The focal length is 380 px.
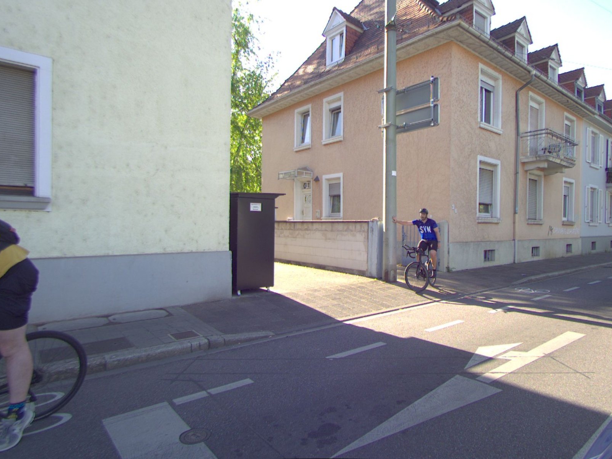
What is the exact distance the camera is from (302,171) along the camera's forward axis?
714 inches

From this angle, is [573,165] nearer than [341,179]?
No

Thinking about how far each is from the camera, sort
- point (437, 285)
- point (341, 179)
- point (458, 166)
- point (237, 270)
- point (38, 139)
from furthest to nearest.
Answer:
point (341, 179) → point (458, 166) → point (437, 285) → point (237, 270) → point (38, 139)

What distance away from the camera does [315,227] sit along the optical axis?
11.9 m

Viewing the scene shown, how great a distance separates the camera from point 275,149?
65.7 feet

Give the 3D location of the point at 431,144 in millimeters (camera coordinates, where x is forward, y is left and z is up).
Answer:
(12449, -4188, 2740)

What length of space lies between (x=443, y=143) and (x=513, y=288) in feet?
16.4

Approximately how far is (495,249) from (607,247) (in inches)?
555

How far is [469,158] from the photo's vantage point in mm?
12530

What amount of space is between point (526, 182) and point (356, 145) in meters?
7.23

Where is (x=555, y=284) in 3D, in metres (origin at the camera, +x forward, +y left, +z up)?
(10.01, -6.79, -1.42)

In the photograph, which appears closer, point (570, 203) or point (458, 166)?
point (458, 166)

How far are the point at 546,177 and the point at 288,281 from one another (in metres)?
13.9

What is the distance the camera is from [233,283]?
737 centimetres

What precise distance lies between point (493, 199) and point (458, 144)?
3.22m

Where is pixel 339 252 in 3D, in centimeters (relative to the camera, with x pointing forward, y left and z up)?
(1099, -99, -64)

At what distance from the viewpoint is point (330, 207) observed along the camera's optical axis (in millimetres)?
16935

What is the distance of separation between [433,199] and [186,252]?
8602 mm

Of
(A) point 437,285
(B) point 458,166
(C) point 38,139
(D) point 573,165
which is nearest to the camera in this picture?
(C) point 38,139

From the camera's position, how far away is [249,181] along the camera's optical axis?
28351mm

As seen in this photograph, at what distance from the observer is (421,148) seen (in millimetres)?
12768

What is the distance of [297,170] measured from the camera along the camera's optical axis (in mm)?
18448
